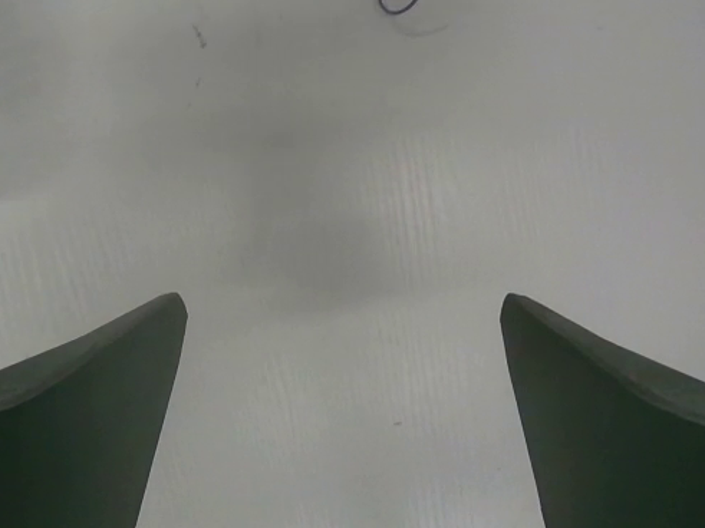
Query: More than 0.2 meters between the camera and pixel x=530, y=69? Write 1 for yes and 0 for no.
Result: 1
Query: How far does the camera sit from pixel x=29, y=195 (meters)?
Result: 0.309 meters
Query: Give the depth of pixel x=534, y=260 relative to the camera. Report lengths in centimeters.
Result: 34.1 centimeters
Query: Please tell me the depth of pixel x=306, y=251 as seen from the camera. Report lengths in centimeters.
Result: 32.7 centimeters
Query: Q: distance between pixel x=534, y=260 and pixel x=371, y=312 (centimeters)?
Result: 10.4 centimeters
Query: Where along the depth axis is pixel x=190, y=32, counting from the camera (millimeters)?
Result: 305 millimeters
